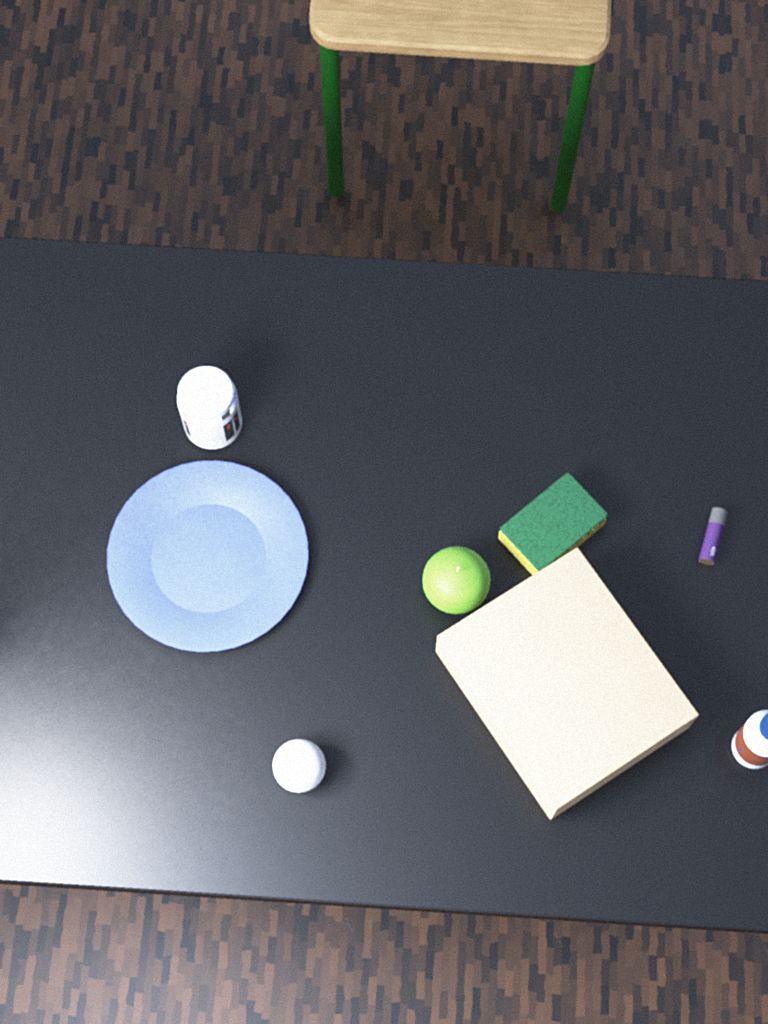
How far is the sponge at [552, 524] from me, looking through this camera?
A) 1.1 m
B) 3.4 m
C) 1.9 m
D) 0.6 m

C

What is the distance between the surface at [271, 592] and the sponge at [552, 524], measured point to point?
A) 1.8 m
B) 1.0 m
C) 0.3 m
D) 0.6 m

C

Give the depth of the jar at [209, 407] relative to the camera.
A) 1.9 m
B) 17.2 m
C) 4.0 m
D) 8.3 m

A

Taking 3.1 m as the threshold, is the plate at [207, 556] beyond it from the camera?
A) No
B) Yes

A

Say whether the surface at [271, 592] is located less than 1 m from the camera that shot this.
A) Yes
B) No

B

